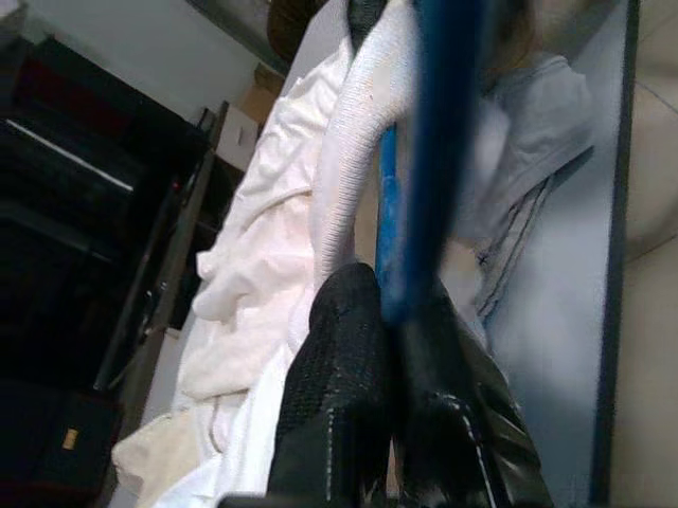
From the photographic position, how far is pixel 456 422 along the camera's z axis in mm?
57

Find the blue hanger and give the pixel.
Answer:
[439, 159]

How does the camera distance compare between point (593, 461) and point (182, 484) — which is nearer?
point (593, 461)

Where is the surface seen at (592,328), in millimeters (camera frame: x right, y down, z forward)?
(131, 39, 224)

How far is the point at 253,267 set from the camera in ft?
1.574

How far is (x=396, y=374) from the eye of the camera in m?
0.067

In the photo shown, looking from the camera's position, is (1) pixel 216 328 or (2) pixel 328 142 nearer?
(2) pixel 328 142

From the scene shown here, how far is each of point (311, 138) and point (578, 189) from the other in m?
0.457

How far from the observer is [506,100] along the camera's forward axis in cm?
30.0

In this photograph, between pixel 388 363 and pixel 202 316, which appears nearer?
pixel 388 363

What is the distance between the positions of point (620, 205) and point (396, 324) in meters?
0.231

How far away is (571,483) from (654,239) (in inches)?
35.52

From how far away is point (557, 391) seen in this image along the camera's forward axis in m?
0.225

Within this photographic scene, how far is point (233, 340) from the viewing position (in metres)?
0.442

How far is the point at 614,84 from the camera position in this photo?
268 millimetres

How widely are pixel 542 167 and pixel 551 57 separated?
8.6 centimetres

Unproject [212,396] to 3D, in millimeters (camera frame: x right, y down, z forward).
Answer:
(-132, 146, 440)

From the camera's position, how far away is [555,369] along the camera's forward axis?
0.754 feet
